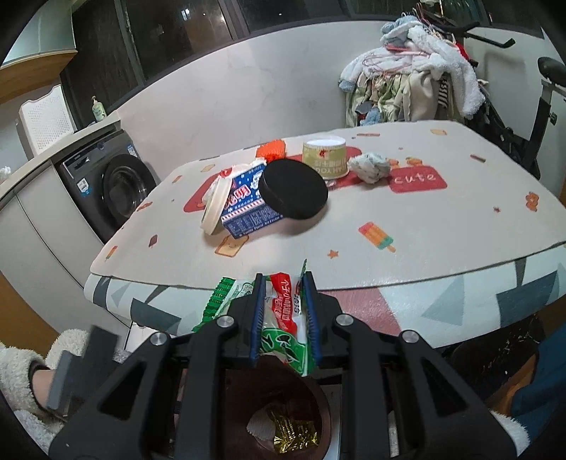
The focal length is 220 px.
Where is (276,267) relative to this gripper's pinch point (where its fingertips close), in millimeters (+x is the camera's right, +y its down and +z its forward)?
(-9, 8, 109)

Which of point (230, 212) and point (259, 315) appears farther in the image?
point (230, 212)

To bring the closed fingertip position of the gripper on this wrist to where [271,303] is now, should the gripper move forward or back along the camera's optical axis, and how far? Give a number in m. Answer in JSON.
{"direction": "back", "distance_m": 0.019}

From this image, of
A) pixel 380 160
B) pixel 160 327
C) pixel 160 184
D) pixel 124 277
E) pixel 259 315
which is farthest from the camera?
pixel 160 184

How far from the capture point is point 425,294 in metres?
0.16

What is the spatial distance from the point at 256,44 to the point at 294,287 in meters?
1.30

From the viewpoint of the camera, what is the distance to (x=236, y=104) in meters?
1.09

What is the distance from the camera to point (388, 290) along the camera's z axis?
0.17 m

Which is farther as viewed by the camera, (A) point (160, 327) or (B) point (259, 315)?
(A) point (160, 327)

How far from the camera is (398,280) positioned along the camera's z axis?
0.18m

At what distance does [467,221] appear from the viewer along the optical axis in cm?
19.1

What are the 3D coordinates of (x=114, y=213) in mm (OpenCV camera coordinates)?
(-859, -68, 867)

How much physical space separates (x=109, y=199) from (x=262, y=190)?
1038 millimetres

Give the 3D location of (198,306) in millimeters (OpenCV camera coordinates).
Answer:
(-98, 92, 228)

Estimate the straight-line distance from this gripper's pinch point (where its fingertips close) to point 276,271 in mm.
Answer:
104

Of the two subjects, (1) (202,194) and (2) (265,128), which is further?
(2) (265,128)

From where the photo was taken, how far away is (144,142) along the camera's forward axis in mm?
1145

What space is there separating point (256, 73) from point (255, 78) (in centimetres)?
3.1

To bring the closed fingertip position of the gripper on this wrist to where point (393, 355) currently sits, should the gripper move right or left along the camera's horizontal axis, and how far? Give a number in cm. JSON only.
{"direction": "right", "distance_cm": 3.7}

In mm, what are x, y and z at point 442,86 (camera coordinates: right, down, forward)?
(605, -536, 529)

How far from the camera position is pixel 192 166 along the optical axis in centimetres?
67.8

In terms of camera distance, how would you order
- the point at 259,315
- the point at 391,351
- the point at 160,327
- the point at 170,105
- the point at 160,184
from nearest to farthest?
1. the point at 391,351
2. the point at 259,315
3. the point at 160,327
4. the point at 160,184
5. the point at 170,105

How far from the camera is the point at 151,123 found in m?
1.08

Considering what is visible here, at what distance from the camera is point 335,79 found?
1.03m

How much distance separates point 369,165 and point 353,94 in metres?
0.97

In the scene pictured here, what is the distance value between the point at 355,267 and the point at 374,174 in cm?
15.8

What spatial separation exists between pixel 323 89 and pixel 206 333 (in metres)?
1.32
